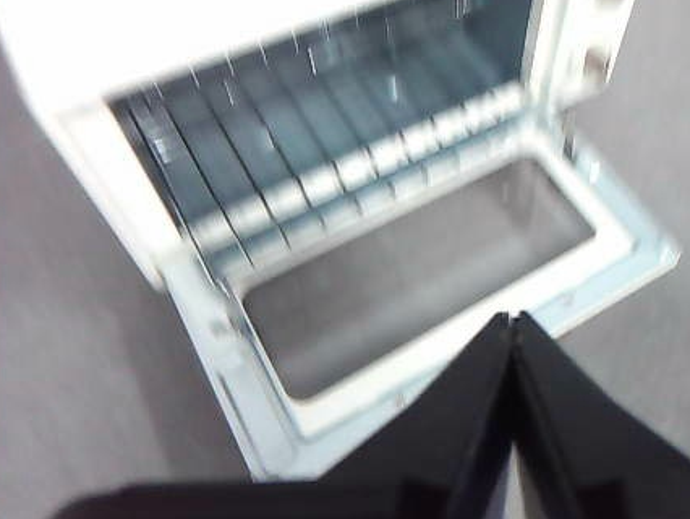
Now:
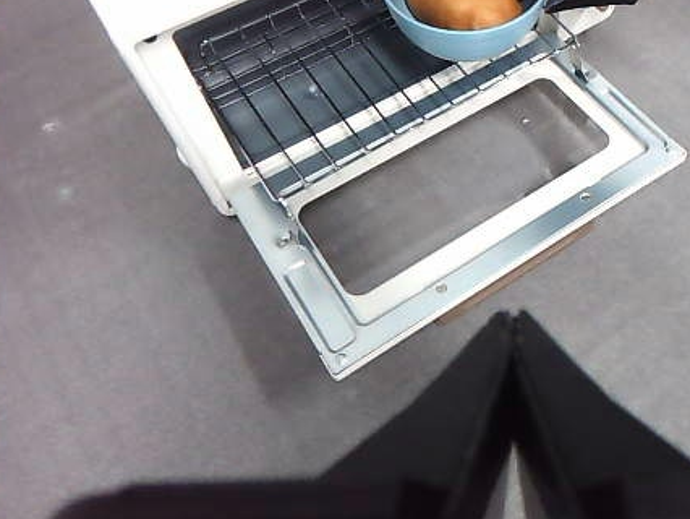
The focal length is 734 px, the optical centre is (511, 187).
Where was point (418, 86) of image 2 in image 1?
[390, 155]
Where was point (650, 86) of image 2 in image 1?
[640, 167]
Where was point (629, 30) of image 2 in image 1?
[621, 100]
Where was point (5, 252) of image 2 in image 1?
out of view
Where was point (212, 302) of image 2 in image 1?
[134, 389]
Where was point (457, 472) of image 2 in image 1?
on the gripper
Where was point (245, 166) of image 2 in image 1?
[181, 231]
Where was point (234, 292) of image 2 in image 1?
[159, 378]
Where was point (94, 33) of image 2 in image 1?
hidden
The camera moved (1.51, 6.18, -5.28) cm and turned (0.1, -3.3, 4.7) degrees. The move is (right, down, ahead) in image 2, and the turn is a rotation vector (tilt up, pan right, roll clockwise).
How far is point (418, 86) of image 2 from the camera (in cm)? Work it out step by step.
Match in image 1: (390, 155)
Lens distortion: small
Corrected for the turn = (390, 155) rotated by (-0.1, 3.3, -4.7) degrees = (431, 165)
Shift in y = 165 - 86 = 79 px
Pixels from centre = 165 - 187 = -22 px
Depth = (focal length * move down - pixels from centre * move ahead) / shift = (734 * 6.18 - (-22) * (-5.28)) / 79 = (4536.12 - 116.16) / 79 = 4419.96 / 79 = 55.9 cm
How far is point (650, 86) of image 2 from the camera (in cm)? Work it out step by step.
Match in image 1: (640, 167)
Lens distortion: small
Corrected for the turn = (640, 167) rotated by (-0.1, 3.3, -4.7) degrees = (682, 156)
Shift in y = 156 - 86 = 70 px
Pixels from centre = 156 - 187 = -31 px
Depth = (focal length * move down - pixels from centre * move ahead) / shift = (734 * 6.18 - (-31) * (-5.28)) / 70 = (4536.12 - 163.68) / 70 = 4372.44 / 70 = 62.5 cm
